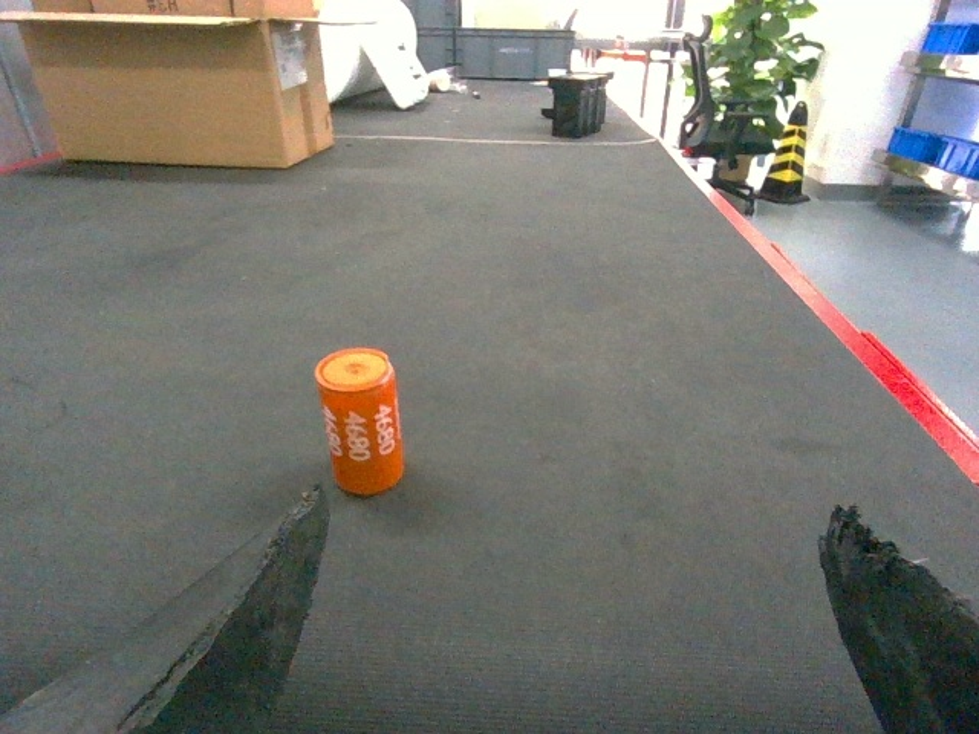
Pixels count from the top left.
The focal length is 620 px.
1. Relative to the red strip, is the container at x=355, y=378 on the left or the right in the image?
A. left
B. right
B.
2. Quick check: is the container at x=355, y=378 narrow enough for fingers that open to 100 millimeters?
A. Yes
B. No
A.
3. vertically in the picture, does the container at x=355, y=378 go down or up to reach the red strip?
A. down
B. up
B.
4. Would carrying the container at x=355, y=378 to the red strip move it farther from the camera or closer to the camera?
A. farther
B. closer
A.
